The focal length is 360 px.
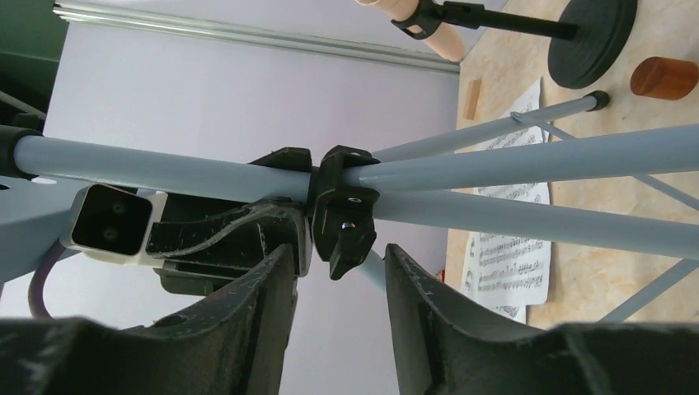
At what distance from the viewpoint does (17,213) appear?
21.4cm

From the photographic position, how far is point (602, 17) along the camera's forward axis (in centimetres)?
35.2

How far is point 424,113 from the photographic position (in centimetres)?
86.2

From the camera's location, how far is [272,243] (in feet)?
0.645

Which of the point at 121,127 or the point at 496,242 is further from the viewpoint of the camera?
the point at 121,127

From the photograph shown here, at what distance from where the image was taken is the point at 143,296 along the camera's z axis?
76.4cm

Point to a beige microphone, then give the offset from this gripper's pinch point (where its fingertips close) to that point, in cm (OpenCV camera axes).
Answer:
(420, 25), offset (7.8, -20.3, 22.1)

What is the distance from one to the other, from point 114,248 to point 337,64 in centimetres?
73.9

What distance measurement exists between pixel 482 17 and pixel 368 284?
58.1 cm

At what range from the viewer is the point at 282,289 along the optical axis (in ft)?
0.356

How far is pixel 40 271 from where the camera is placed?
220 millimetres

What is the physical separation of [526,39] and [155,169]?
21.79 inches

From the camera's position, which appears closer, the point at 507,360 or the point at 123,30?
the point at 507,360

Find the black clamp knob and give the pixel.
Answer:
(344,222)

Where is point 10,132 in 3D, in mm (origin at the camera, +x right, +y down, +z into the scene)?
(-159, -31, 165)

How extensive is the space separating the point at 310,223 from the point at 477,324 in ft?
0.399

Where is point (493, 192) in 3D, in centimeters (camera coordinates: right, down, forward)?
(23.2, -1.1, 57.4)

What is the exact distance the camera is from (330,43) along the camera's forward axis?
0.841m

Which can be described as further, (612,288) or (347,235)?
(612,288)
